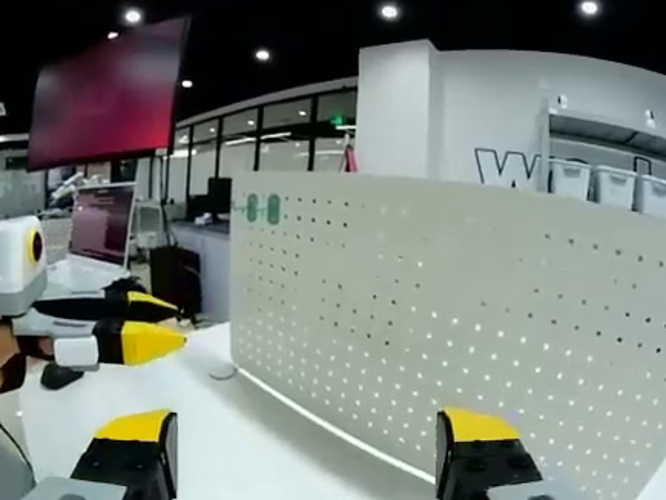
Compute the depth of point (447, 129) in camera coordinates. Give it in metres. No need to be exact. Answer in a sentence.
I'd say 2.6 meters.

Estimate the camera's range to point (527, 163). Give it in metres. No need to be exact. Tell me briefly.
2.2 meters from the camera.

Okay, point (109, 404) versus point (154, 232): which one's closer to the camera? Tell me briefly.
point (109, 404)

